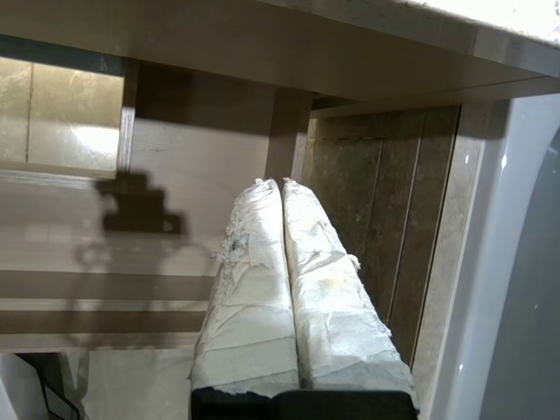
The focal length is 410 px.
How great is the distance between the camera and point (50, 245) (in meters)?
0.646

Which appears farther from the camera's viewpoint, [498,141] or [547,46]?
[498,141]

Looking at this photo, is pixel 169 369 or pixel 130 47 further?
pixel 169 369

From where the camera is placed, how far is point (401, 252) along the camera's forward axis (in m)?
0.601

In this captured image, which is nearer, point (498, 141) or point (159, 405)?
point (498, 141)

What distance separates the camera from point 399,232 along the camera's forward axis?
610 millimetres

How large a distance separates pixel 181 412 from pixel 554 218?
951 mm

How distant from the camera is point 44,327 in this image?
1.679ft

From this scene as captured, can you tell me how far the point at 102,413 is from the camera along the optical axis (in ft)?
3.223

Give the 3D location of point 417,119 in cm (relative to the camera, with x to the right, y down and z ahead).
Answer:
(18.9, -12.5, 59.0)

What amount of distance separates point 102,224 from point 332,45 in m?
0.539

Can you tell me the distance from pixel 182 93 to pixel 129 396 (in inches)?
30.35

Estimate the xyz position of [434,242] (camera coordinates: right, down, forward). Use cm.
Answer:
(19.8, 4.2, 54.7)

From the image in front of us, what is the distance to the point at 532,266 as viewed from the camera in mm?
580

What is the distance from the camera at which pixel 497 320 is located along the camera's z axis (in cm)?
57.0

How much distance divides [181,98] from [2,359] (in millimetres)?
540

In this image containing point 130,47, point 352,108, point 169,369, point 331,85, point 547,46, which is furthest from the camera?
point 169,369

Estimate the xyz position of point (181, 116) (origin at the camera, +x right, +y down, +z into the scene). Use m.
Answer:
(-0.168, -0.160, 0.697)

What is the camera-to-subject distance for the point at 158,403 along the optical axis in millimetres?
1039

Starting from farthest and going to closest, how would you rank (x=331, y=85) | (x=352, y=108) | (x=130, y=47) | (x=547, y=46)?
(x=352, y=108) → (x=331, y=85) → (x=130, y=47) → (x=547, y=46)

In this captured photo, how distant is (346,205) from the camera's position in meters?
0.735

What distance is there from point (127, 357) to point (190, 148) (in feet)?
1.912

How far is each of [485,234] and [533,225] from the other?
0.254ft
